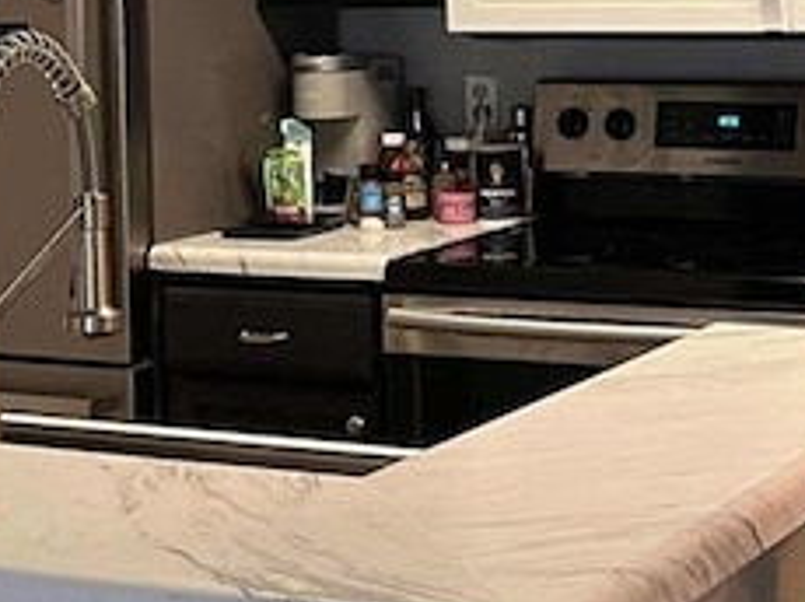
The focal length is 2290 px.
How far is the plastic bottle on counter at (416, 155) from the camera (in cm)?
446.1
